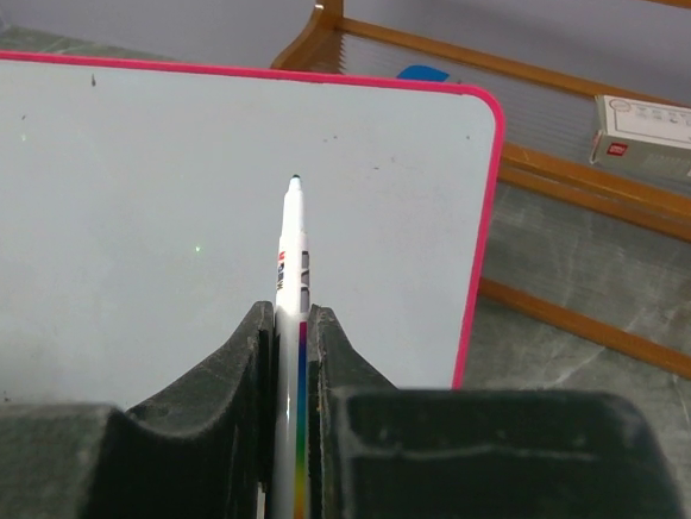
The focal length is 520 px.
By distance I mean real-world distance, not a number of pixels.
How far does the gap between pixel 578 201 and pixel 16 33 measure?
3.028 ft

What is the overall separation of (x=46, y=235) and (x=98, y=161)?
0.073m

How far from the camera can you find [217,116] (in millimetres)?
340

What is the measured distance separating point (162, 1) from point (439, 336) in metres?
0.659

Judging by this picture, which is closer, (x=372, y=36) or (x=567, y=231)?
(x=372, y=36)

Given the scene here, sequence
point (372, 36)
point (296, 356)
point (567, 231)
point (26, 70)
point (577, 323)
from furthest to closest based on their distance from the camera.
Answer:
1. point (567, 231)
2. point (372, 36)
3. point (577, 323)
4. point (26, 70)
5. point (296, 356)

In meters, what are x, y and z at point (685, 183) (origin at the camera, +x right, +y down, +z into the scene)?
(0.278, -0.062, 0.434)

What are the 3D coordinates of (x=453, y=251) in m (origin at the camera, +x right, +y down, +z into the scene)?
(0.072, -0.005, 0.352)

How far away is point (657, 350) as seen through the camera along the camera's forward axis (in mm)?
501

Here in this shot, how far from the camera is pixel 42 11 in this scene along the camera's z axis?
2.705 ft

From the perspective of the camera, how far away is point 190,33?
0.762m

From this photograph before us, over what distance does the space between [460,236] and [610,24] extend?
372 mm

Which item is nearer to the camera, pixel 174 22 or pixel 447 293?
pixel 447 293

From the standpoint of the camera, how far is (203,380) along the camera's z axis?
9.3 cm

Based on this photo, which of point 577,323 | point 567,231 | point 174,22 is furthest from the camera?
point 174,22

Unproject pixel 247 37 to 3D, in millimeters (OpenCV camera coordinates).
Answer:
(-142, -321, 734)

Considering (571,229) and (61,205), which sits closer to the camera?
(61,205)

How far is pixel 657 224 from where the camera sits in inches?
23.64

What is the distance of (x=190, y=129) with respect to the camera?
34.3cm

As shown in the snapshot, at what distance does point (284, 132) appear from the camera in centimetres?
33.9

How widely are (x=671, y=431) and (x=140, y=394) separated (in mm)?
459

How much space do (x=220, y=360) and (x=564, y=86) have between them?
19.81 inches

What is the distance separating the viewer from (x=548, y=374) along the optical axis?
49.9 cm
